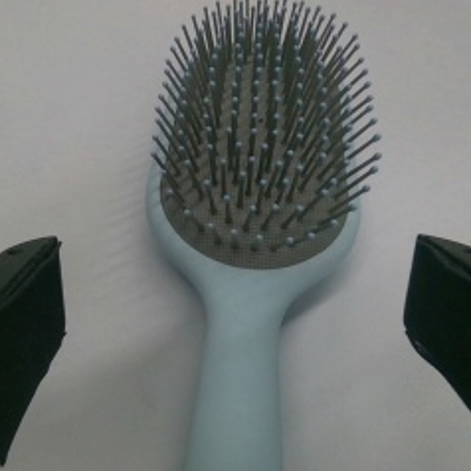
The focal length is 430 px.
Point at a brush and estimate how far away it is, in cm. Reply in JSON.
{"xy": [266, 167], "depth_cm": 11.7}
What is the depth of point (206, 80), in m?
0.14
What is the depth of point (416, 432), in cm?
12.2
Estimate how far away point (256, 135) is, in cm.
12.4
